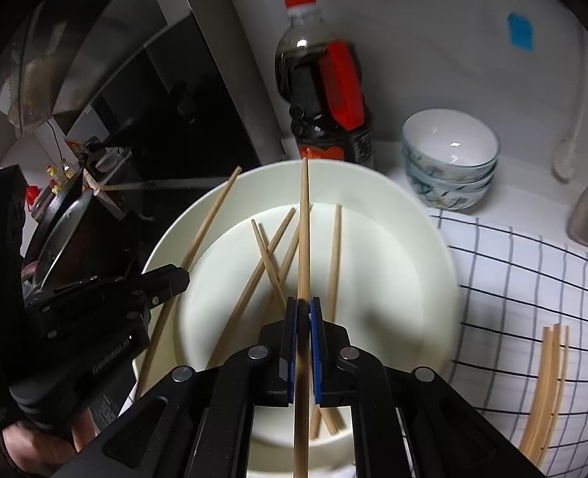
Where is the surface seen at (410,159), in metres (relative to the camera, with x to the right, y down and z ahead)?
(0.124, -0.088, 0.229)

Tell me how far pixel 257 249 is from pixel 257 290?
0.168ft

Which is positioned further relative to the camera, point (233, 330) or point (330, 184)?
point (330, 184)

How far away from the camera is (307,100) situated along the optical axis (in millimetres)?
225

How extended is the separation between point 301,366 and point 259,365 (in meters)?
0.032

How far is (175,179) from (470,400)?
60.4cm

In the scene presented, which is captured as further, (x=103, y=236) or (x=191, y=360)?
(x=103, y=236)

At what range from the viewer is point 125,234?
0.341 metres

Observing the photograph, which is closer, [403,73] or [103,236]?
[403,73]

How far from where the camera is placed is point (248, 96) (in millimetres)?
298

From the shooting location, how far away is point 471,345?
6.49 inches

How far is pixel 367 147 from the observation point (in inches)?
10.31

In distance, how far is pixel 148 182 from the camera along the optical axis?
1.783 ft

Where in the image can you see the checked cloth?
[516, 277]

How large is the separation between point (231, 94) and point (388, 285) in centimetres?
29.6

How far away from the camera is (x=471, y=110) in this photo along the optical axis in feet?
0.719

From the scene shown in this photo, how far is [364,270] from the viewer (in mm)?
221

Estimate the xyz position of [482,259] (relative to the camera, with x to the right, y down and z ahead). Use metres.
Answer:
(0.202, 0.020, 0.200)
